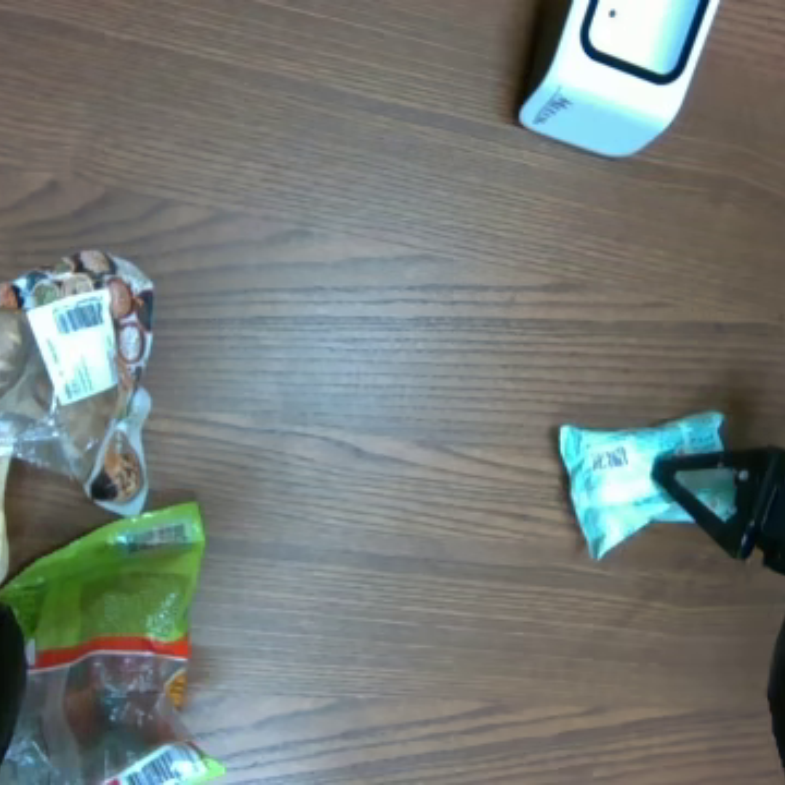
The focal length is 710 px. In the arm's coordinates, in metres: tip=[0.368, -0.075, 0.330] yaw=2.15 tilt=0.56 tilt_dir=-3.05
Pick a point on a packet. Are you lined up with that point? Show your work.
Packet: pixel (101, 598)
Going straight down, the gripper lands at: (225, 471)
Error right in the picture: about -0.065 m
Error up in the picture: about -0.064 m
Picture right, in the arm's axes = (cos(yaw), sin(yaw)) = (cos(2.15), sin(2.15)) = (-0.547, 0.837)
Picture up, in the arm's axes = (-sin(yaw), cos(yaw)) = (-0.837, -0.547)
Move = error right * picture right + error up * picture up = -0.065 * (-0.547, 0.837) + (-0.064) * (-0.837, -0.547) = (0.089, -0.019) m
Target = tip + move = (0.368, -0.075) + (0.089, -0.019) = (0.457, -0.094) m
Distance to move = sqrt(0.089^2 + (-0.019)^2) = 0.091 m
Lined up (within 0.02 m)? 0.091 >= 0.02, so no
